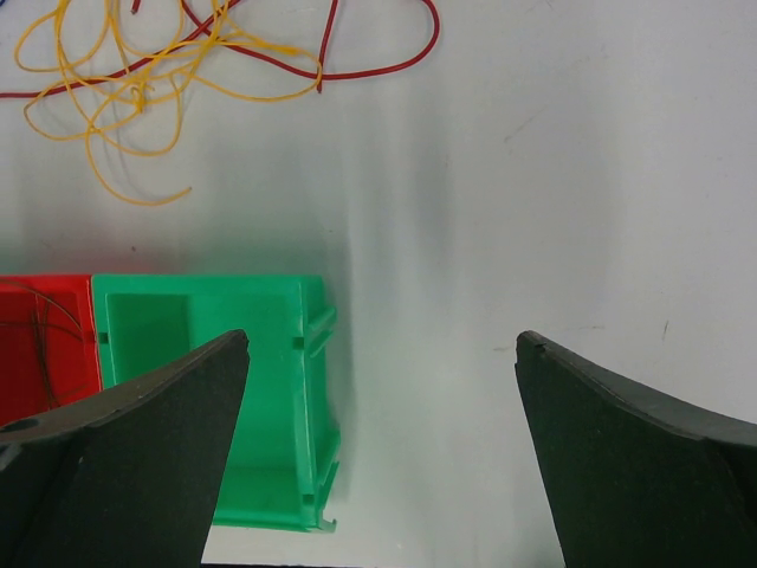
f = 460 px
How far away along the pointing direction is the green bin located at <150, 318> from the gripper fingertips? I need it in cm.

8.4

How far must the arm move sideways so the gripper is aligned with the green bin located at <150, 318>? I need it in cm.

14.4 left

